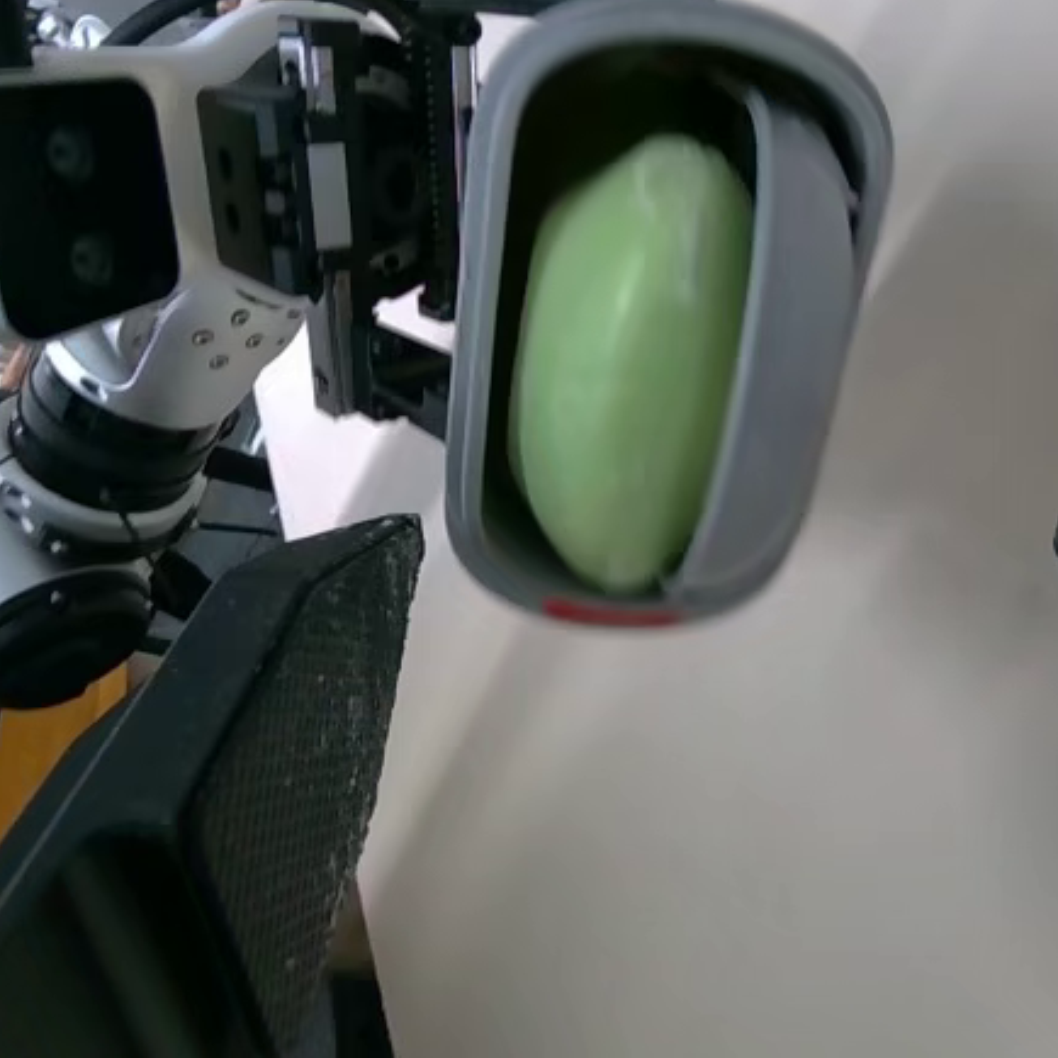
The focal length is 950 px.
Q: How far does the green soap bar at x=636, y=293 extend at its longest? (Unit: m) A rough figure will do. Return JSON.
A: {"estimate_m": 0.04}
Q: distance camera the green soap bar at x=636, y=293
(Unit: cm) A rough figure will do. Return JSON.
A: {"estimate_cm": 9}
